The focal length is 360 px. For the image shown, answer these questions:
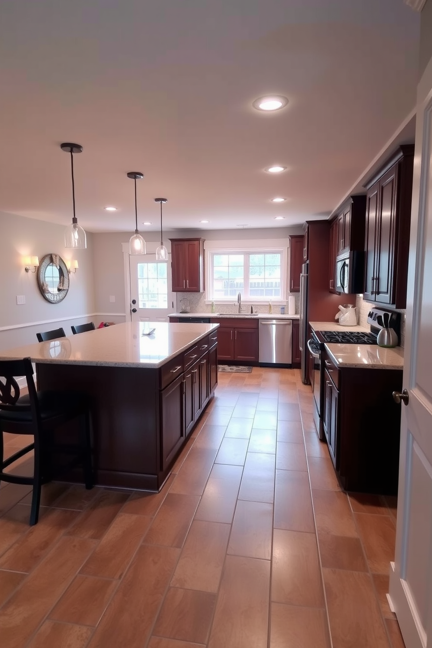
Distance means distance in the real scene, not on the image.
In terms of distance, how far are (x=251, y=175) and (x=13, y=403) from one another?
2623 mm

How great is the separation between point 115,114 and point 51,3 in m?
0.80

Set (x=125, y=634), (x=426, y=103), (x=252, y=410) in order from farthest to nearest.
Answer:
(x=252, y=410) > (x=125, y=634) > (x=426, y=103)

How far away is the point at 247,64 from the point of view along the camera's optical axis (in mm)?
1605

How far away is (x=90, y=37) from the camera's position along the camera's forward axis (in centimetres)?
143

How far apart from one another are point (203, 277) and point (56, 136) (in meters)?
4.33

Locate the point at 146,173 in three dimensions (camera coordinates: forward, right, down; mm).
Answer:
(3180, -615, -1323)

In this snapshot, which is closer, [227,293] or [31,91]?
[31,91]

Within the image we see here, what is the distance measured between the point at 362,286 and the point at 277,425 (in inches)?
62.1

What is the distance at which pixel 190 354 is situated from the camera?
3194 millimetres

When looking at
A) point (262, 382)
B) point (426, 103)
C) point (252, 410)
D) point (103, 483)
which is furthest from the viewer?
point (262, 382)

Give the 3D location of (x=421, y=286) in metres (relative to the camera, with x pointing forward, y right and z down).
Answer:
(1.24, 0.71, -0.13)

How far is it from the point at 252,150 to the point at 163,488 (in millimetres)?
2493

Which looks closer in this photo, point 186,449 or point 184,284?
point 186,449

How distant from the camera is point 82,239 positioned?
2603 millimetres

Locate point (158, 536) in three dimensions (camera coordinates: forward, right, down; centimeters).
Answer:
(201, -32, 119)

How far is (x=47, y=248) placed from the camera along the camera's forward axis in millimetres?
5601

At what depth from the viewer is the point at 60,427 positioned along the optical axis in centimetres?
259

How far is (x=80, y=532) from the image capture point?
2.04 metres

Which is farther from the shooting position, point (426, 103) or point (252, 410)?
point (252, 410)

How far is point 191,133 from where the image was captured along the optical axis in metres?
2.33

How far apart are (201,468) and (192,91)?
2.48 metres

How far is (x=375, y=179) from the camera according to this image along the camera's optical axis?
298cm
